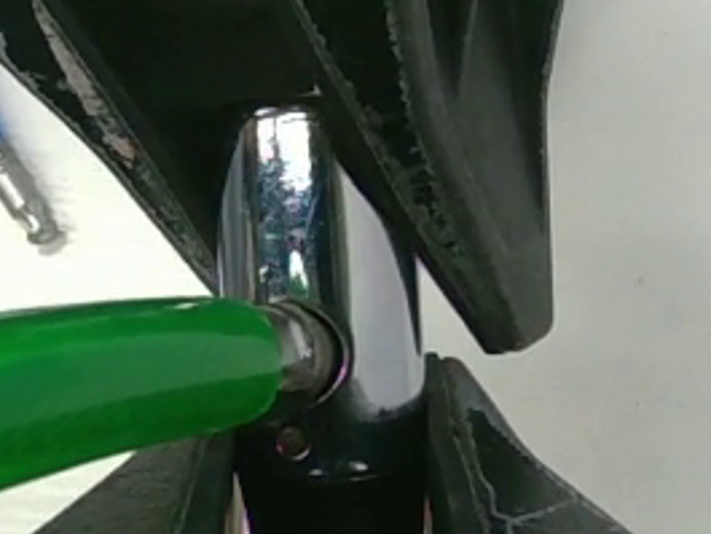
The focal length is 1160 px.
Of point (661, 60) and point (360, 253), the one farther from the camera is point (661, 60).
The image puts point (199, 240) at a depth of 0.13 metres.
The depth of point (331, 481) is 0.11 metres.
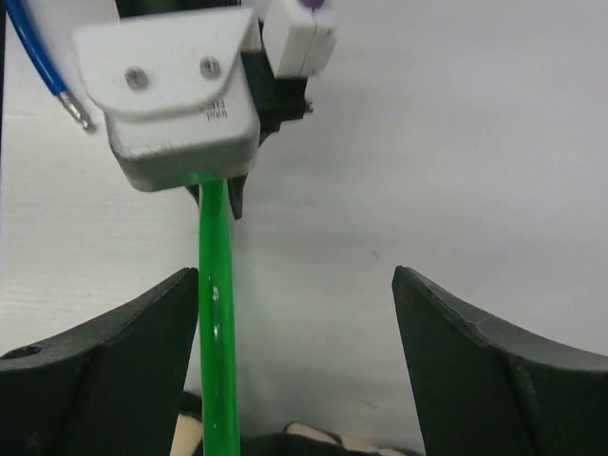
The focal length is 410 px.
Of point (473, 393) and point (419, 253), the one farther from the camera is point (419, 253).
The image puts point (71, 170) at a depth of 0.32 metres.
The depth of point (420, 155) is 0.38 metres.
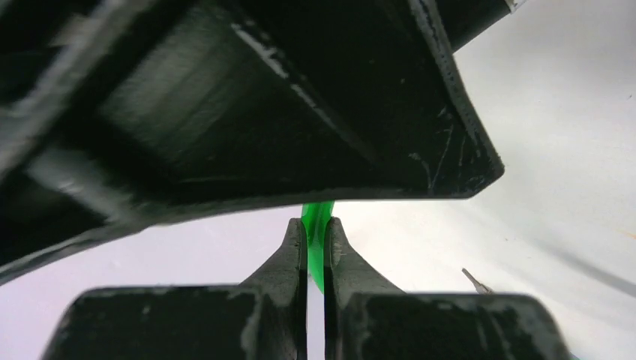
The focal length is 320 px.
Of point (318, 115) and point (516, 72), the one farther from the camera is point (516, 72).
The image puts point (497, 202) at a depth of 0.29 metres.
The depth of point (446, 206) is 0.35 metres.
